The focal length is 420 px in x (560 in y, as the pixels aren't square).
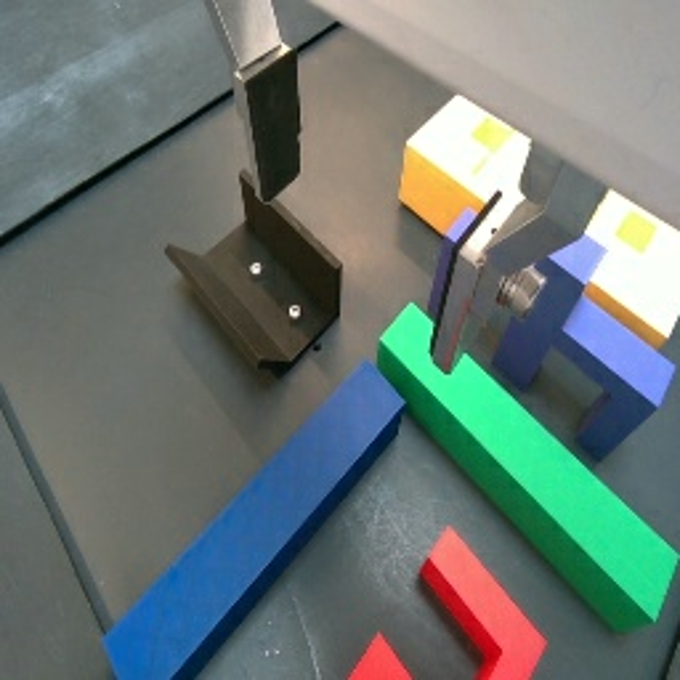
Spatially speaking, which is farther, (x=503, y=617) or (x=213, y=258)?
(x=213, y=258)

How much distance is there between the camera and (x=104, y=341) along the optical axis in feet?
1.119

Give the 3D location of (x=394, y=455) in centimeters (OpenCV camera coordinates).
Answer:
(4.5, 6.3, 30.2)

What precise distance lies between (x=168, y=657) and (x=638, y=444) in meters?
0.335

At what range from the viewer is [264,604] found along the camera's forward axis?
0.849 feet

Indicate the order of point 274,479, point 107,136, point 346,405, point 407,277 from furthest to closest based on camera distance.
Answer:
point 107,136 → point 407,277 → point 346,405 → point 274,479

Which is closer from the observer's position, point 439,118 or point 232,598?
point 232,598

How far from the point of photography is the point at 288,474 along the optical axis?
0.845ft

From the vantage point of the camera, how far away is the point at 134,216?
404mm

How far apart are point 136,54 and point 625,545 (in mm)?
623

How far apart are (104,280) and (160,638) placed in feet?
0.809

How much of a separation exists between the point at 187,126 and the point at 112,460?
0.301 m

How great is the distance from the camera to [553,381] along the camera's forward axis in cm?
32.9

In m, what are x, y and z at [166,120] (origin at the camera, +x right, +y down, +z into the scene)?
(-0.186, -0.184, 0.461)

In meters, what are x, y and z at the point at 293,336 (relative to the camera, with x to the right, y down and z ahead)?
(-0.032, -0.002, 0.339)

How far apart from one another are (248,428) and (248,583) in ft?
0.315

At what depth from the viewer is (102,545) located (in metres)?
0.272

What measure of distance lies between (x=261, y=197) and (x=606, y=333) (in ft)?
0.775

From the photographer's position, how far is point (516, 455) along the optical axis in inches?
10.38

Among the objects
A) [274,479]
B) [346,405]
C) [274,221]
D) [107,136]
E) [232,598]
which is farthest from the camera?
[107,136]

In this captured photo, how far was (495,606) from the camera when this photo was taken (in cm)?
23.3

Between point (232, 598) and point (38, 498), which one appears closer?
point (232, 598)

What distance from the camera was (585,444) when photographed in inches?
11.88
